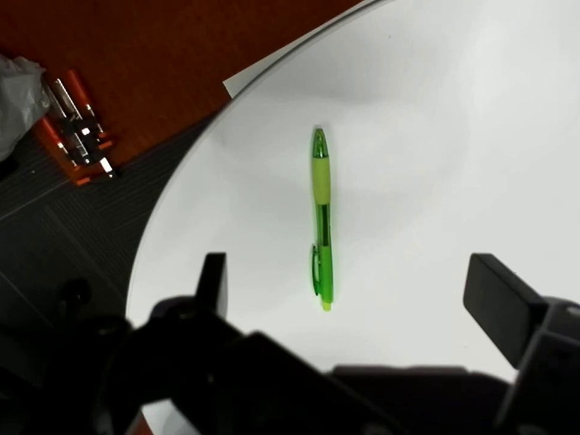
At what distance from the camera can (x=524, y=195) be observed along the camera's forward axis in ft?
1.02

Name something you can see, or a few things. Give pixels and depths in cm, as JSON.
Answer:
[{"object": "pen", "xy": [321, 180], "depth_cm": 28.9}]

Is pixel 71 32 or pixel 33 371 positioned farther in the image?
pixel 33 371

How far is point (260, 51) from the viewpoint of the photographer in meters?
0.97

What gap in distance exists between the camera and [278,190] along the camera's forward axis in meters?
0.30

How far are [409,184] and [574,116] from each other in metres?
0.10

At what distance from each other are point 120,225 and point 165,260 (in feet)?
2.96

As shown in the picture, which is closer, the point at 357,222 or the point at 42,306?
the point at 357,222

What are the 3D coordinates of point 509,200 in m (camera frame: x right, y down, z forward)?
(0.148, -0.012, 0.311)

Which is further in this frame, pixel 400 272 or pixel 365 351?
pixel 365 351

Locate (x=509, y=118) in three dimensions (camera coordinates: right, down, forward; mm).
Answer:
(135, -61, 284)

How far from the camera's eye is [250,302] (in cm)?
34.1

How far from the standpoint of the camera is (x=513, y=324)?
134mm

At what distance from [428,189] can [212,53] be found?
788 mm

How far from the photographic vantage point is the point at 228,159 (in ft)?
0.93

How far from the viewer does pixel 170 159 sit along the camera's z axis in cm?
106.9

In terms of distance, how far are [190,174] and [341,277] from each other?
136 mm

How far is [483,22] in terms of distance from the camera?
0.842ft
